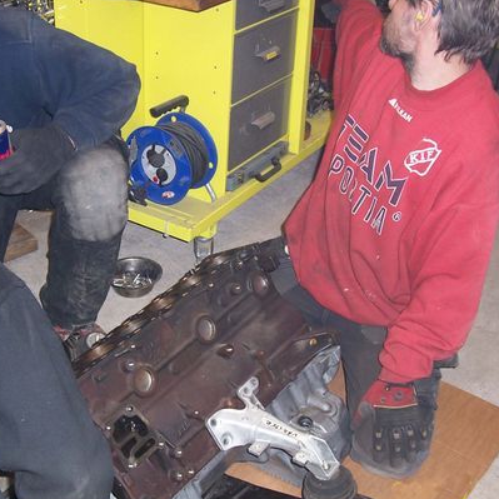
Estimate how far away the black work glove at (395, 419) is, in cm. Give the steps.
Edges: (394, 383), (394, 478)
Actual size ≈ 18.7 cm
Apparent size = 478 - 383 = 95 px
Focal length ≈ 790 px
Depth = focal length × actual size / apparent size = 790 × 18.7 / 95 = 155.5 cm
